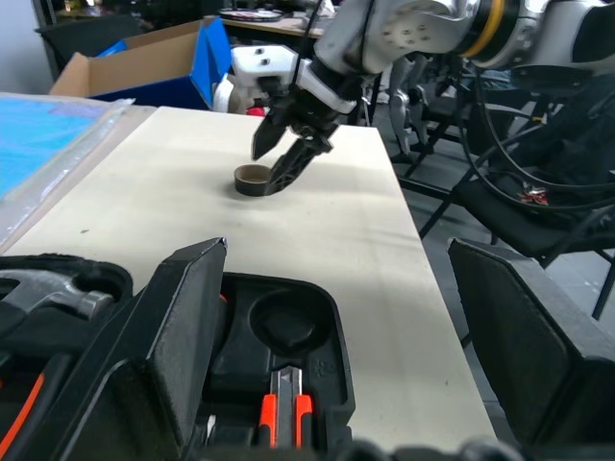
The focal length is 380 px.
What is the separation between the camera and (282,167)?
39.0cm

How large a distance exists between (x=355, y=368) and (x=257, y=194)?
0.242m

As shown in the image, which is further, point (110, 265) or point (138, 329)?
point (110, 265)

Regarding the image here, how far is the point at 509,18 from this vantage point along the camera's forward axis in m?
0.279

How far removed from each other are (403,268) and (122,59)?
0.932 m

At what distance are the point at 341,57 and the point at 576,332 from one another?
0.311 meters

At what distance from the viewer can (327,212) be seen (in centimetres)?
43.0

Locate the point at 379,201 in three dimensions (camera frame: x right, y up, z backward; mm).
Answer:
(90, 37, -463)

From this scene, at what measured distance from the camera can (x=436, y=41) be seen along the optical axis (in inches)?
11.88

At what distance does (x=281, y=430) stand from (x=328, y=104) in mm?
265

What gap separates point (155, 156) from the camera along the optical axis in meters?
0.504

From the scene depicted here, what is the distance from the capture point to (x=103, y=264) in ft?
0.906

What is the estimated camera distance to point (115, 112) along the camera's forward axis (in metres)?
0.605

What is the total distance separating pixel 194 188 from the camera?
0.444 m

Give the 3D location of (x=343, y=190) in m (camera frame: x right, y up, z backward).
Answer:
(0.048, 0.052, -0.476)

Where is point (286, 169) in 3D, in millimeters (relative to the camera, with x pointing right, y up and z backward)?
(-19, 64, -388)

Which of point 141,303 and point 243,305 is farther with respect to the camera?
point 243,305

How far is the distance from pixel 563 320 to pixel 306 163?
34.1 centimetres

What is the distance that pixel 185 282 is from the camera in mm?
73

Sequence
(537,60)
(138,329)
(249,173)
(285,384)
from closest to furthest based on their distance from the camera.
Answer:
(138,329)
(285,384)
(537,60)
(249,173)

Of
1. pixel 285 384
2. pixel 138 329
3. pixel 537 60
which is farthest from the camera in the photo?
pixel 537 60

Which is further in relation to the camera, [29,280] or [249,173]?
[249,173]

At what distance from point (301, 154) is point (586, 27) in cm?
24.3
